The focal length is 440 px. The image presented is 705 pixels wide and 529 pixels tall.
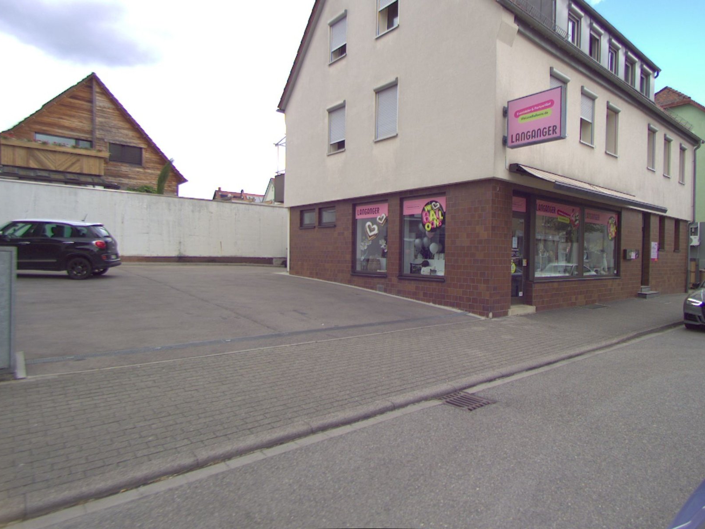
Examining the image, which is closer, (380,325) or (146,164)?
(380,325)

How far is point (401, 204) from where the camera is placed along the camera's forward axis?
1230 cm

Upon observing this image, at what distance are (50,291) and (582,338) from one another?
37.8ft

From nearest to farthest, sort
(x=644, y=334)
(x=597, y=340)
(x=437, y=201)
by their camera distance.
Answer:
(x=597, y=340), (x=644, y=334), (x=437, y=201)

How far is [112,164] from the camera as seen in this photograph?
27206mm

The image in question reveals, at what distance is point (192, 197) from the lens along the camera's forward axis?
21.1 metres

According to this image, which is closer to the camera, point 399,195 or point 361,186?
point 399,195

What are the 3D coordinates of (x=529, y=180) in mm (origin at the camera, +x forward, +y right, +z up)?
(10509, 4342, 1973)

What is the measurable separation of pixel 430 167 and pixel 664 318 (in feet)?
22.7

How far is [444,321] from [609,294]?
26.3ft

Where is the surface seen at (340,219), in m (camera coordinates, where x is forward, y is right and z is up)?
(14.46, -0.38, 1.44)

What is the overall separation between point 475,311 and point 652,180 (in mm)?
10667

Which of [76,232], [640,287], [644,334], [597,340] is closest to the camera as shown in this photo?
[597,340]

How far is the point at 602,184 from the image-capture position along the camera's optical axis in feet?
41.3

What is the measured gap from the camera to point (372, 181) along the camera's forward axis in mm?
12920

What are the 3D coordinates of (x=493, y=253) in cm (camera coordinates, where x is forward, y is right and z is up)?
(990, 323, 23)

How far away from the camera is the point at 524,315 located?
33.5 ft

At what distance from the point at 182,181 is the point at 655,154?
26614 millimetres

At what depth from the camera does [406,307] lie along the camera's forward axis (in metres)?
10.4

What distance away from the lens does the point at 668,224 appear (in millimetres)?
17340

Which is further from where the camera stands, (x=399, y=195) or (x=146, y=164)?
(x=146, y=164)

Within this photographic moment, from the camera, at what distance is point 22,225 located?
1379cm

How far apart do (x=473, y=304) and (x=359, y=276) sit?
437 cm
